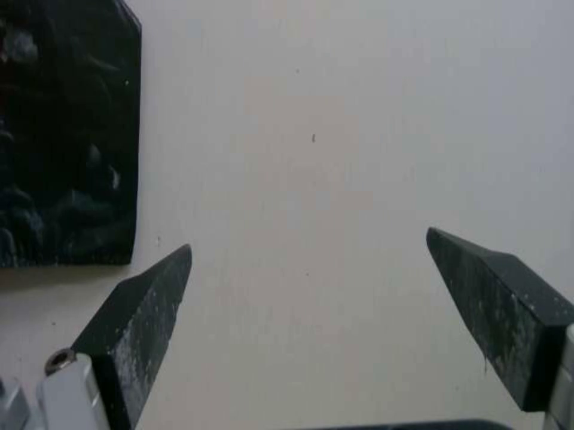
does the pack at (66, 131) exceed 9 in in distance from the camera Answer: Yes.
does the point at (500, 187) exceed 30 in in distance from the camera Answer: No.
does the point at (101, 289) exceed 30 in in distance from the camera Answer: No.
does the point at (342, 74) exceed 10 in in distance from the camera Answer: Yes.
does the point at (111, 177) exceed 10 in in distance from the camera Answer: Yes.
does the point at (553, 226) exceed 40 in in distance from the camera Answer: No.
